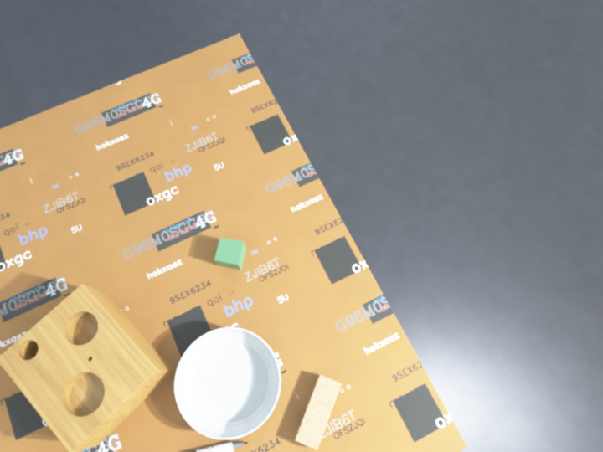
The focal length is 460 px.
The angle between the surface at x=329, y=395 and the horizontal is 0°.
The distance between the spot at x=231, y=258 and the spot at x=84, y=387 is 19.3cm.
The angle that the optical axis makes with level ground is 72°.
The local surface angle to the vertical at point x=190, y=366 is 35°.
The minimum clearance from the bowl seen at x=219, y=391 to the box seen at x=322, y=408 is 3.3cm.
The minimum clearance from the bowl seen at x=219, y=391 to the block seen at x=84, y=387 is 1.1cm.
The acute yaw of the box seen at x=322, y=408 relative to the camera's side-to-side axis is 68°.
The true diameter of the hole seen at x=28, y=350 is 1.9cm.
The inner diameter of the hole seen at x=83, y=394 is 4.0cm.
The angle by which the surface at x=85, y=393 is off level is 0°.
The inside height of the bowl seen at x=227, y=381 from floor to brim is 2.5cm.
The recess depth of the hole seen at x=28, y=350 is 3.0cm.
